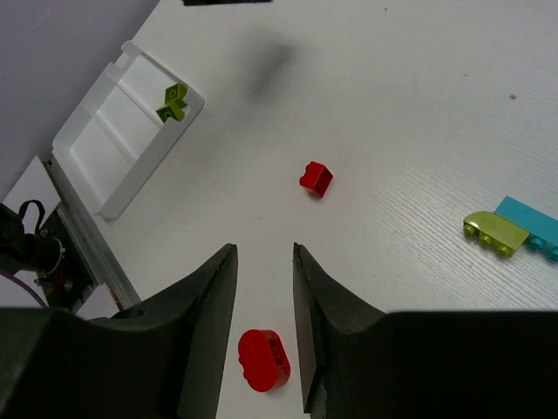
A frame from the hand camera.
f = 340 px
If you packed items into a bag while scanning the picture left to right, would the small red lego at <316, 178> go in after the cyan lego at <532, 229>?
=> no
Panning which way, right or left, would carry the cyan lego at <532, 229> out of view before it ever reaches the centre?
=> left
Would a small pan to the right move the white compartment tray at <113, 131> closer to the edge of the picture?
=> yes
